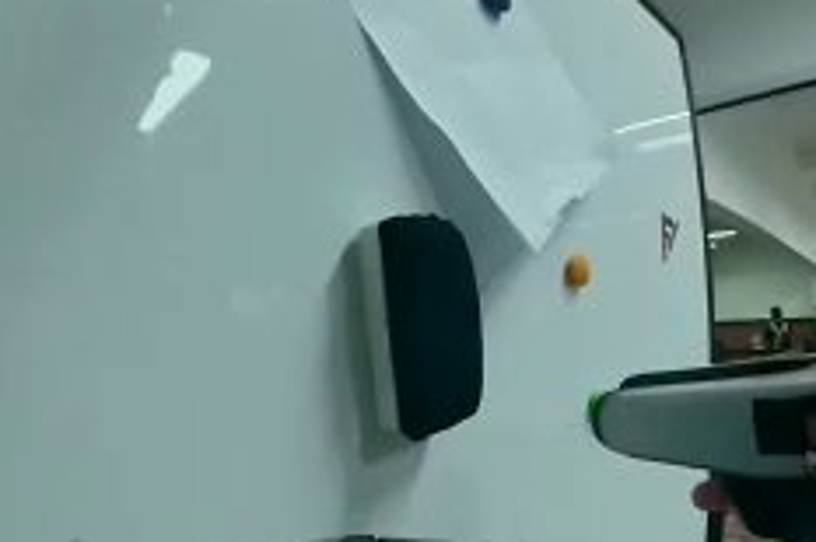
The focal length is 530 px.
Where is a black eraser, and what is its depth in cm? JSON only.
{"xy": [422, 291], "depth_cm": 26.6}
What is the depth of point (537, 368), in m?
0.384
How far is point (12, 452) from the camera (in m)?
0.174
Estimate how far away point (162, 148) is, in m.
0.221
